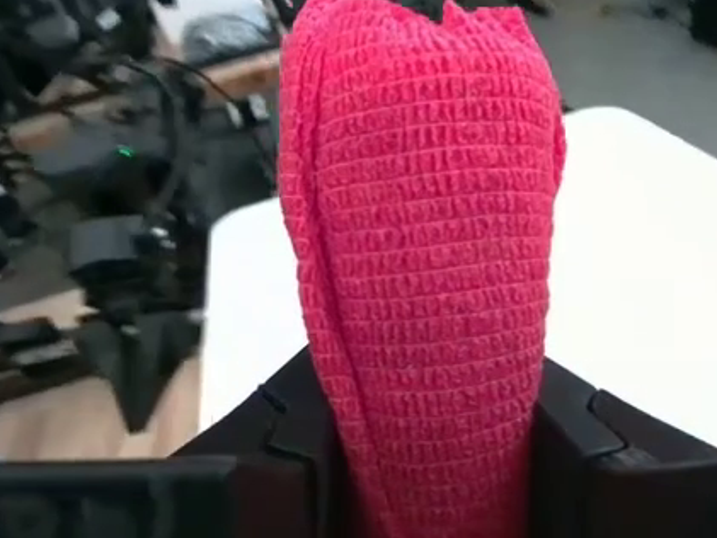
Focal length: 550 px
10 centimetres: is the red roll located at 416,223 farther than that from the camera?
No
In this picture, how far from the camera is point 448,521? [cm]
It's about 7.1 centimetres away.
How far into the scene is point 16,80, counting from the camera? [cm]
About 155.7 centimetres from the camera.
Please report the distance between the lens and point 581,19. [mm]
3646 millimetres.
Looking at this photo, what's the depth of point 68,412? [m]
Looks like 0.575 metres.
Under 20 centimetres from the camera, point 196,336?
No
